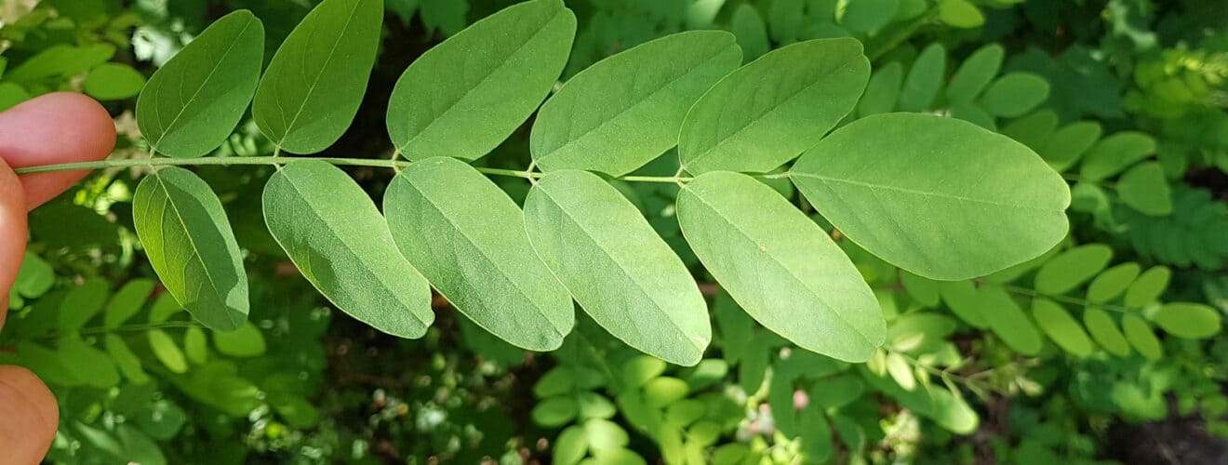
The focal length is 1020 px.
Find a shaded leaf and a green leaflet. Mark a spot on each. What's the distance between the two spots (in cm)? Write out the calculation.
Shaded leaf: at (192, 246), depth ≈ 19.3 cm
Green leaflet: at (935, 194), depth ≈ 18.1 cm
Difference across the image ≈ 13.7 cm
Depth difference = 19.3 − 18.1 = 1.2 cm
Total distance = √(difference across the image² + depth difference²) = √(13.7² + 1.2²) = 13.8 cm
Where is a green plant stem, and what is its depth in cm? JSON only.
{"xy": [329, 161], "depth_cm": 19.5}
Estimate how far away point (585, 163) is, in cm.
19.2
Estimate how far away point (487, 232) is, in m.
0.187
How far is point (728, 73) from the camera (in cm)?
18.6
